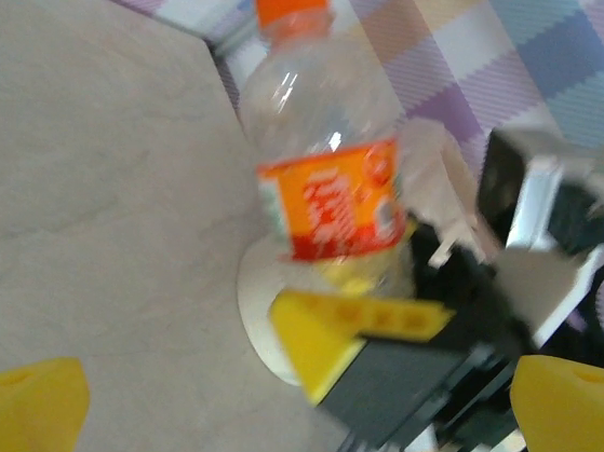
depth of the label seen at (x=329, y=201) ... 16 cm
the spot at (x=415, y=104) z distance from camera ... 68 cm
the spot at (x=122, y=25)/the spot at (x=340, y=275) closer to camera ... the spot at (x=340, y=275)
the spot at (x=425, y=164) depth estimate ... 42 cm
deeper object, the spot at (x=565, y=73) vs the spot at (x=281, y=328) ... the spot at (x=565, y=73)
the spot at (x=325, y=324) camera range ... 15 cm
